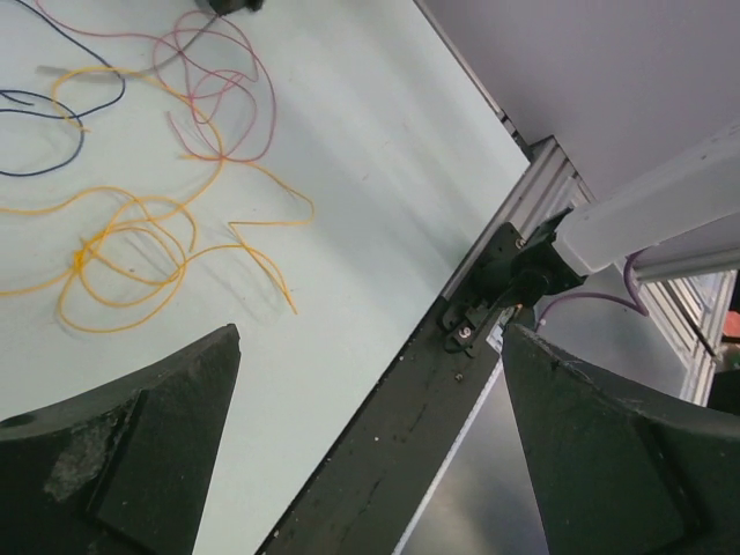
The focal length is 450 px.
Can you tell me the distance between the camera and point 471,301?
56.8cm

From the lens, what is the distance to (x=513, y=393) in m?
0.139

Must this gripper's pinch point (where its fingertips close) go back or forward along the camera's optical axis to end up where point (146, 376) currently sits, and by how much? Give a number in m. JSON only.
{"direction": "back", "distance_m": 0.048}

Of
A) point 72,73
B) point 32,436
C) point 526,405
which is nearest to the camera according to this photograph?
point 32,436

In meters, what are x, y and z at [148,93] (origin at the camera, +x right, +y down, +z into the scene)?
(-0.209, -0.175, 0.416)

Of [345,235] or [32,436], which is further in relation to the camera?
[345,235]

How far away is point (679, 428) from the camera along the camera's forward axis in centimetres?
6.9

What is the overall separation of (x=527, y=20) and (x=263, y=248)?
508 millimetres

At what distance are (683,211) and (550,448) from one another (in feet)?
1.102

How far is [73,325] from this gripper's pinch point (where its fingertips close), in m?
0.298

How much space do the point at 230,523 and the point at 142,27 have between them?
46.2 centimetres

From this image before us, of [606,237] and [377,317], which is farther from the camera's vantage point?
[377,317]

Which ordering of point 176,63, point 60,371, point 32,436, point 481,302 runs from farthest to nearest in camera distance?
point 481,302
point 176,63
point 60,371
point 32,436

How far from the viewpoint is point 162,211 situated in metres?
0.405

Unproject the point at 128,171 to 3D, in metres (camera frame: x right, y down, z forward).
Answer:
(-0.216, -0.096, 0.395)

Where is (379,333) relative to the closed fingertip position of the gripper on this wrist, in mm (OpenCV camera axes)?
(8, 41, 354)

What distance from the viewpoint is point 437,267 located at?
56.5cm

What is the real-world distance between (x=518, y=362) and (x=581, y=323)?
0.624 meters

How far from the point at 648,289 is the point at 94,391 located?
915mm

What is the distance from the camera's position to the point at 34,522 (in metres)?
0.063

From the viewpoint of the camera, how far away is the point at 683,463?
0.208 feet

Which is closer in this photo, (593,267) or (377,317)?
(593,267)

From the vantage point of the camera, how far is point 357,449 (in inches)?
18.16

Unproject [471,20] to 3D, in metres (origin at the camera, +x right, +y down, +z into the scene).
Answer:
(0.147, -0.393, 0.676)

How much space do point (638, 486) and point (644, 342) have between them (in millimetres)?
828

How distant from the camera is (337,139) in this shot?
51.9 centimetres

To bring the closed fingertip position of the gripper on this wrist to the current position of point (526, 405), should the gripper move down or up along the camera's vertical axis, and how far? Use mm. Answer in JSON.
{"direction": "down", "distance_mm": 18}
